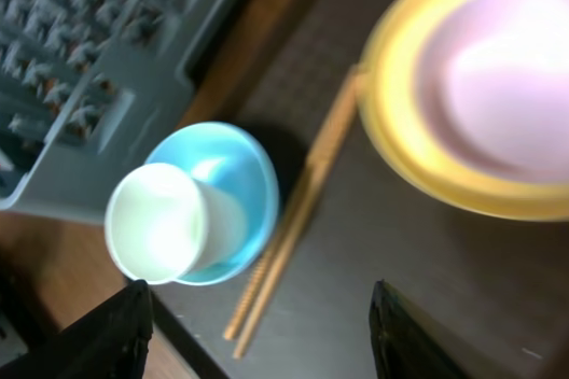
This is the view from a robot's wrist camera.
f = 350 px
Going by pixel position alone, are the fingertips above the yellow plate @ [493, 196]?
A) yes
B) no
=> B
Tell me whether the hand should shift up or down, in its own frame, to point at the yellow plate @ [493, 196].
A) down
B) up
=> A
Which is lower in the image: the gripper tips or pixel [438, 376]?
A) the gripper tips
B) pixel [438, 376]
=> B
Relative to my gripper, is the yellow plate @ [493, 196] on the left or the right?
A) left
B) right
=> B
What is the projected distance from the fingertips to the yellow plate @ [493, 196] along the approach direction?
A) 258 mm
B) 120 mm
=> B
